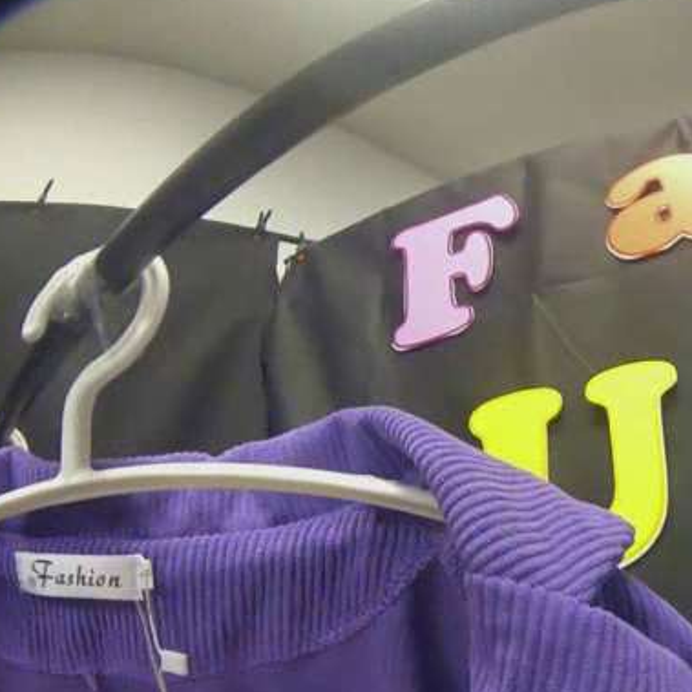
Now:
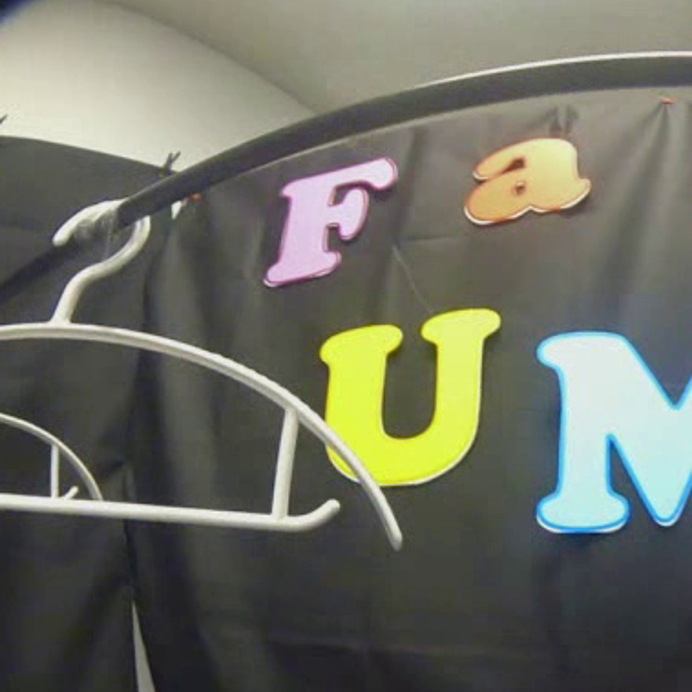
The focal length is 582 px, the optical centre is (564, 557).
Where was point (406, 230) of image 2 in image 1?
[542, 274]
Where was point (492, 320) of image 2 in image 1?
[666, 373]
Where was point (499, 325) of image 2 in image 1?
[676, 379]
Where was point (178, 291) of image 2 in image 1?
[299, 365]
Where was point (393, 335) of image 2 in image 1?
[551, 399]
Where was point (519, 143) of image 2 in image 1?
[648, 162]
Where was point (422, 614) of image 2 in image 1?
out of view
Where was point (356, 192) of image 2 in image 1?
[477, 235]
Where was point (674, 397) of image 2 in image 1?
out of view
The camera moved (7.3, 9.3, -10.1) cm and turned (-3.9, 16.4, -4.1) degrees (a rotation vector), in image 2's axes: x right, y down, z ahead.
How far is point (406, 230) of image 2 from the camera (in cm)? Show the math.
Match in image 1: (542, 274)
Lens distortion: too large to triangulate
Depth: about 89.2 cm
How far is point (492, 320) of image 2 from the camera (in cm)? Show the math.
Match in image 1: (666, 373)
Lens distortion: too large to triangulate
Depth: about 85.1 cm
